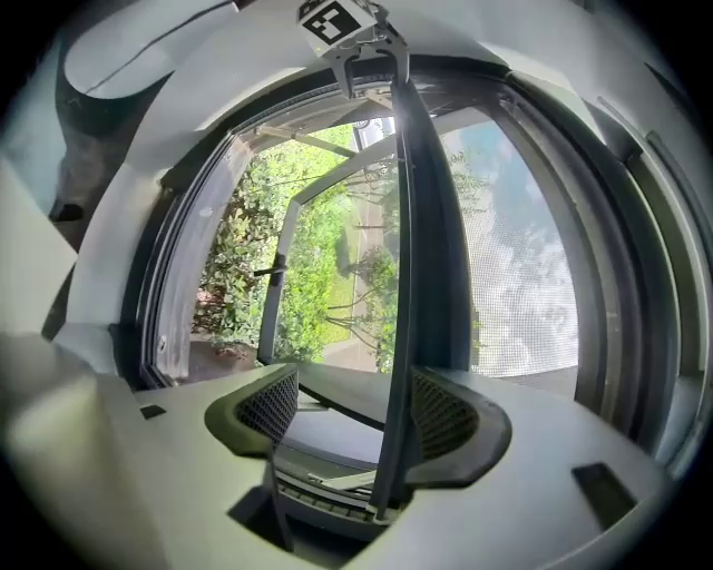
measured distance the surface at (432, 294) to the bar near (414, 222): 1.9 inches.
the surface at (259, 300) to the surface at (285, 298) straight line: 6.2 inches.
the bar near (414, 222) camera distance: 4.2 inches.
